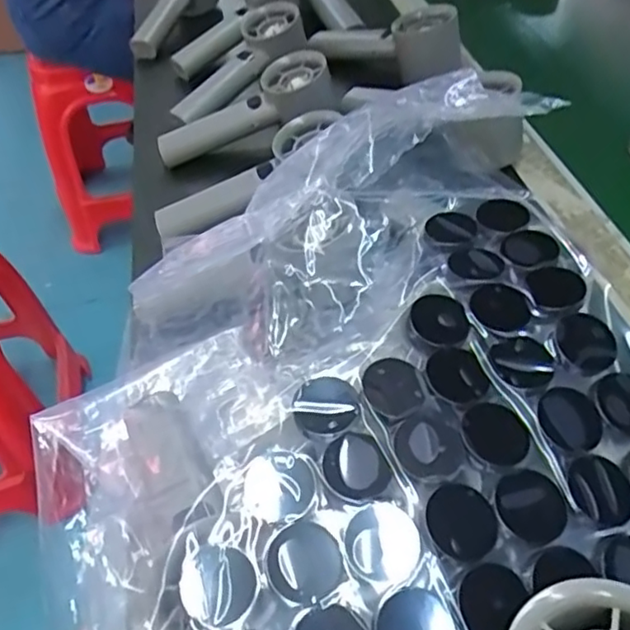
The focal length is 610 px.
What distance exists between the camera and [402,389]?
27.8cm

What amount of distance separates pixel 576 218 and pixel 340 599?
12.87 inches

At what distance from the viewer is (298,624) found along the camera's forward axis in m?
0.227

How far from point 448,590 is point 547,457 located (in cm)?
7.2

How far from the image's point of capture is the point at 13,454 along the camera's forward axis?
963 mm

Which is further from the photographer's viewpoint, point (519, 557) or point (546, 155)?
point (546, 155)

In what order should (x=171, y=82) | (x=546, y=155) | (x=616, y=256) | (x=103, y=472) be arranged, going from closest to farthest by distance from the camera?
(x=103, y=472) < (x=616, y=256) < (x=546, y=155) < (x=171, y=82)

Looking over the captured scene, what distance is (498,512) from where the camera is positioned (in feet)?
0.821

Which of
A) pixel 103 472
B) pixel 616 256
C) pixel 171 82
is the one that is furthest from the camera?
pixel 171 82

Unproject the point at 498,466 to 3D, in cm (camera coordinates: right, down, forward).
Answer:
(7.7, 6.3, 26.1)

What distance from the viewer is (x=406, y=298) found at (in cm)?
31.9

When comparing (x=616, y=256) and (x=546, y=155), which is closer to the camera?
(x=616, y=256)

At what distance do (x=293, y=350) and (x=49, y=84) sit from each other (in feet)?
3.855

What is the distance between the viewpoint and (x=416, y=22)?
55.5 centimetres

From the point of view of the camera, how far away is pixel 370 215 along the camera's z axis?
357mm

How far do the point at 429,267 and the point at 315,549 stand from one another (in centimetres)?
16.0

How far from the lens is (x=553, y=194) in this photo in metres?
0.458

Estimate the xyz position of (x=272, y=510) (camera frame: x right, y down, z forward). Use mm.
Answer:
(-17, 79, 248)

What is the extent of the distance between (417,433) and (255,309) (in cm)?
13.6

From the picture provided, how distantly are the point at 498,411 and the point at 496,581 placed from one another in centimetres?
7.2

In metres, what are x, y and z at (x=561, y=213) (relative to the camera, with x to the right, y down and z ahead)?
(0.177, -0.073, 0.443)

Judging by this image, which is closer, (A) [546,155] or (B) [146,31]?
(A) [546,155]

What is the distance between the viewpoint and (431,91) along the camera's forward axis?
38.6 cm
